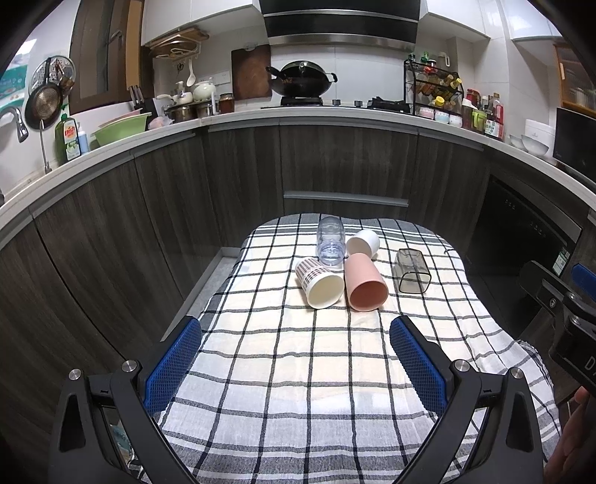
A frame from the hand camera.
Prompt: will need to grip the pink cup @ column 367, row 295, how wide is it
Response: About 6.8 centimeters.

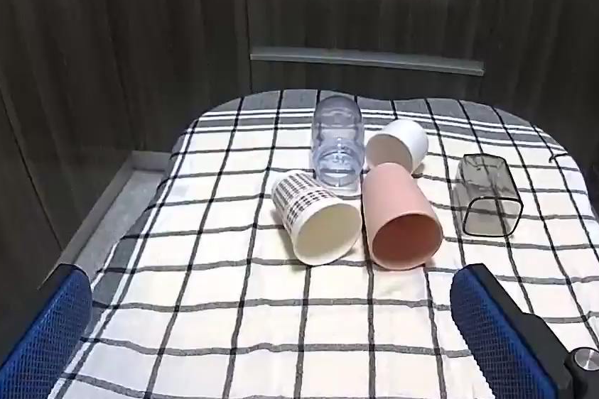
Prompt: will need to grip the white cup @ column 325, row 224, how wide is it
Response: About 6.6 centimeters.

